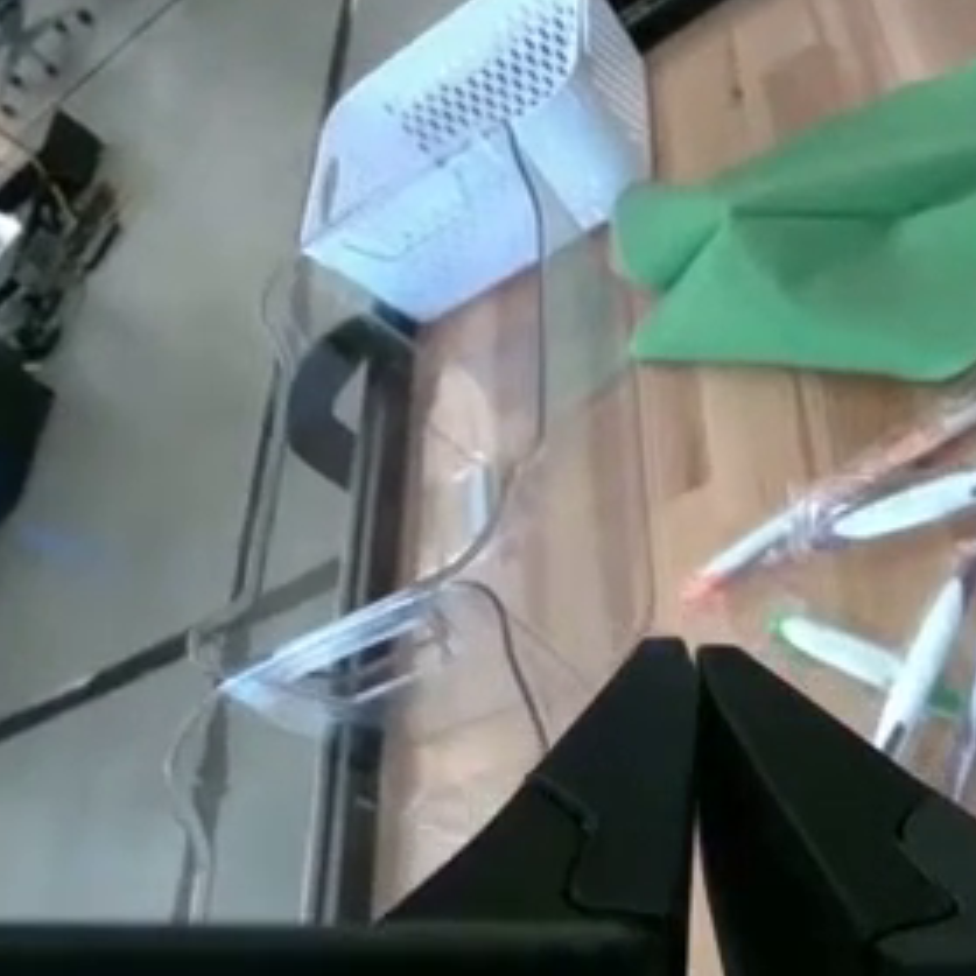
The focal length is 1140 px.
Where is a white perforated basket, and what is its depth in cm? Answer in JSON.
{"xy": [421, 225], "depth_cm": 61.5}
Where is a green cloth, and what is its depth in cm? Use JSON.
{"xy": [841, 260], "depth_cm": 47.8}
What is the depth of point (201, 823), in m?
2.151
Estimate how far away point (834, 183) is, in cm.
50.5
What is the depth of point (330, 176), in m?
0.686
